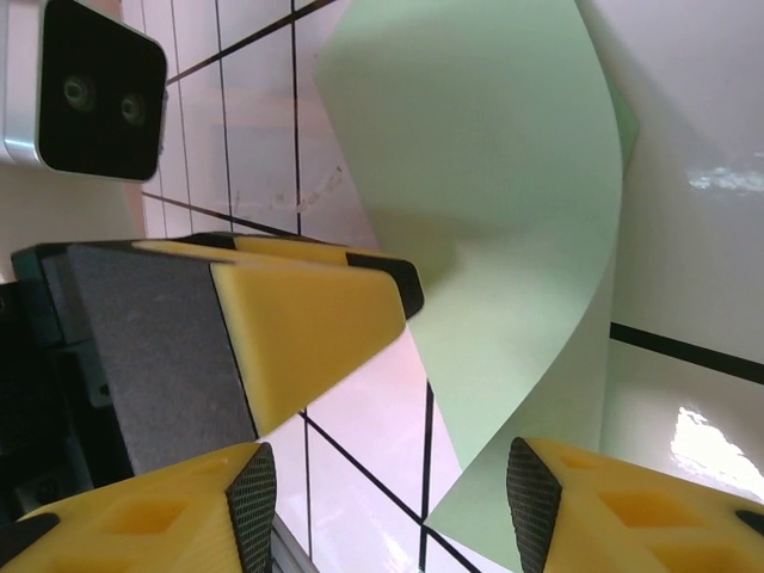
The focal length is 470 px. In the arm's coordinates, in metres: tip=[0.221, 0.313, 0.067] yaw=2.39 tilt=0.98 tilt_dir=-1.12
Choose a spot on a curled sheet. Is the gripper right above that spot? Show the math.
Curled sheet: at (470, 106)
Where the gripper would land: (557, 400)
Gap right in the image ≈ -0.031 m
Gap up in the image ≈ 0.080 m
Image right, in the arm's axes = (cos(yaw), sin(yaw)) = (cos(2.39), sin(2.39)) = (-0.731, 0.683)
Image up, in the arm's axes = (-sin(yaw), cos(yaw)) = (-0.683, -0.731)
Move = gap right × image right + gap up × image up = -0.031 × (-0.731, 0.683) + 0.080 × (-0.683, -0.731) = (-0.032, -0.080) m
New position = tip + move = (0.221, 0.313) + (-0.032, -0.080) = (0.189, 0.233) m
Distance to move = √((-0.032)² + (-0.080)²) = 0.086 m
Lined up (within 0.02 m)? 0.086 ≥ 0.02, so no
